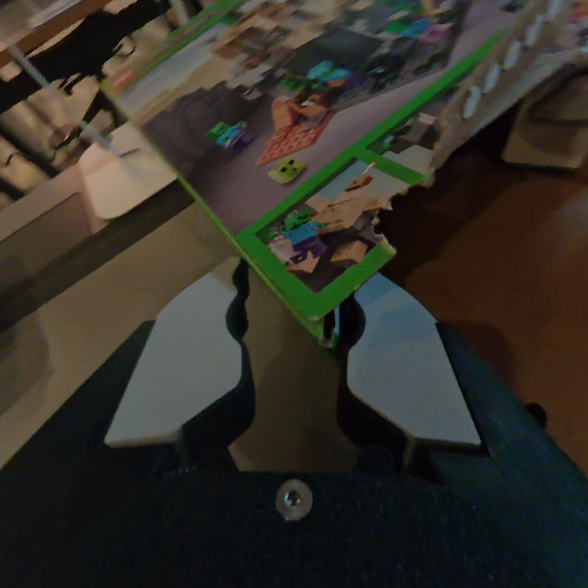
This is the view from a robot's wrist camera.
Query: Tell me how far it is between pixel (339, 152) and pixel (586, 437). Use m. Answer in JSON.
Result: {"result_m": 0.153}
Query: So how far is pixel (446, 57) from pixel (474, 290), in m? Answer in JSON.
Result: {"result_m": 0.111}
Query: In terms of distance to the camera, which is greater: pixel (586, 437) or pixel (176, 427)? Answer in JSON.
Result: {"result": "pixel (586, 437)"}
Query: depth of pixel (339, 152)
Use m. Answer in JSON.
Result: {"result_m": 0.115}
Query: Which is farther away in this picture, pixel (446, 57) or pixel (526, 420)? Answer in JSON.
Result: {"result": "pixel (446, 57)"}
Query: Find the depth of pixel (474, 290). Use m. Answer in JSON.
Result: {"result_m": 0.168}
